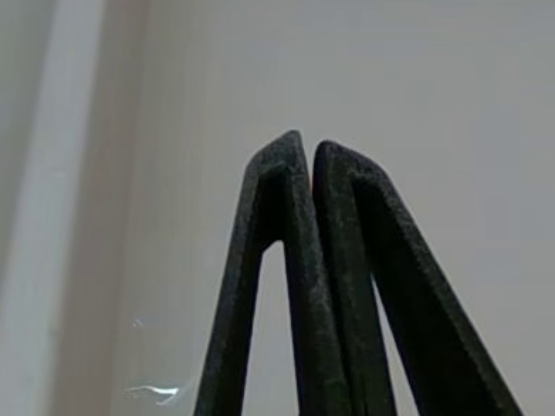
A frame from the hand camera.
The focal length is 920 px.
the spot at pixel (196, 13) distance from the spot at pixel (105, 398) (centimetres) ... 15.4
foreground pick, the spot at pixel (223, 57) vs the spot at pixel (188, 324) ... spot at pixel (188, 324)
closer to camera (the spot at pixel (497, 57) vs the spot at pixel (183, 290)) ... spot at pixel (183, 290)
